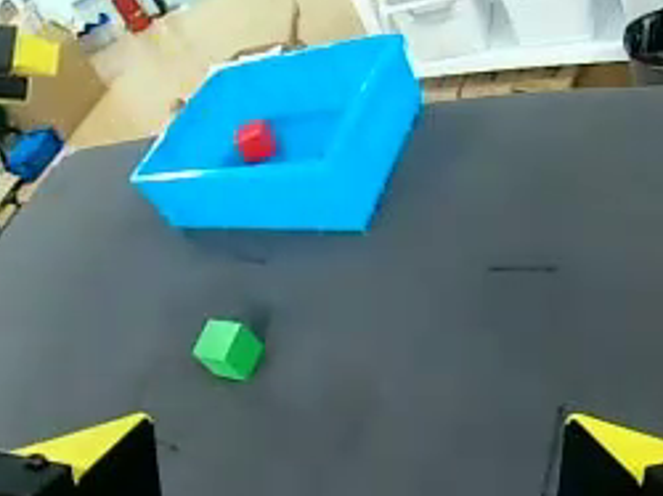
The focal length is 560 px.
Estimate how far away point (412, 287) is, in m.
0.365
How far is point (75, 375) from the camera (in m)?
0.433
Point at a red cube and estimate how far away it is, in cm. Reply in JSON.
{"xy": [258, 141], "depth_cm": 51.7}
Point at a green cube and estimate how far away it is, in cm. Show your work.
Position in the image: (229, 346)
Edges: (200, 334), (259, 364)
Span in the image = √((259 - 200)² + (364 - 334)²) = 66 px
True span ≈ 4.5 cm
Distance from the camera = focal length · true span / span in the image = 560 · 4.5 / 66 = 38.2 cm
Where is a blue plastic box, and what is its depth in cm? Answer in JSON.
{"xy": [335, 86], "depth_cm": 51.9}
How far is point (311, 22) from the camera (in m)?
2.532
